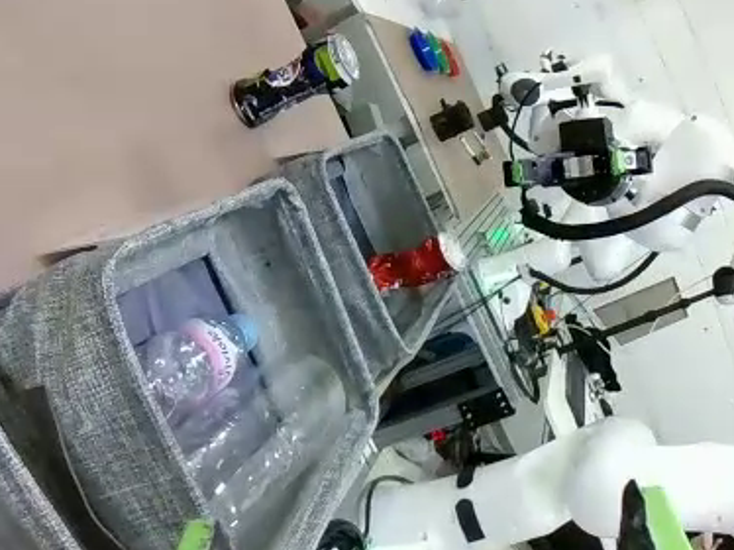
The point at (562, 167) sits 29.1 inches from the camera.
Between the point at (165, 132) and the point at (409, 75), the lens is nearest to the point at (165, 132).
The actual distance between the point at (727, 360) and the point at (165, 132) is close to 133.1 inches.
The point at (120, 152) lies at a distance from the point at (205, 307) of about 5.7 inches.
Of the point at (57, 20) and the point at (727, 360), the one nearer the lens is the point at (57, 20).
